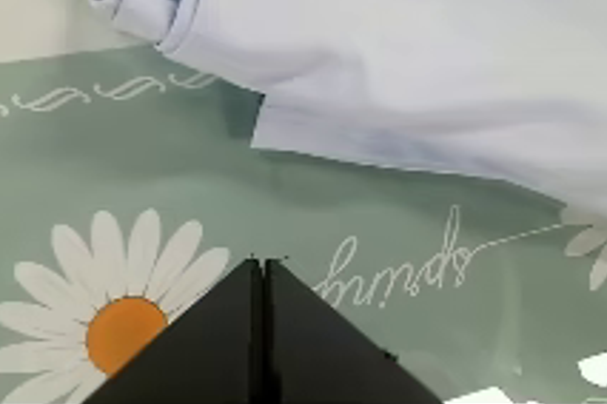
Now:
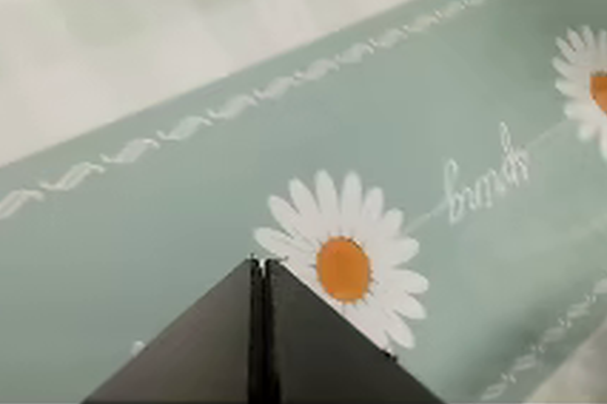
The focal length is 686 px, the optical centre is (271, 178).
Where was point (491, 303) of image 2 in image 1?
out of view
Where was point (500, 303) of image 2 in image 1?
out of view
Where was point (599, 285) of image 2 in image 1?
out of view
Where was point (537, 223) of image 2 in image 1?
out of view
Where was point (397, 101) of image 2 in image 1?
out of view
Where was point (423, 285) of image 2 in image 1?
out of view
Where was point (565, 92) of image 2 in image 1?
out of view
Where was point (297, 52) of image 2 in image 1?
out of view
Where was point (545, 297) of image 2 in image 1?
out of view
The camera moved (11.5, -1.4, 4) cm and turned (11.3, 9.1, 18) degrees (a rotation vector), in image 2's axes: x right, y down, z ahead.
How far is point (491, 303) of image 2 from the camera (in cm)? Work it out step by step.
Same point in image 1: out of view, so can't triangulate
Depth by eye ≈ 44.1 cm
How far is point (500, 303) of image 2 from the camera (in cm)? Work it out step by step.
Same point in image 1: out of view, so can't triangulate
Depth by eye ≈ 44.4 cm
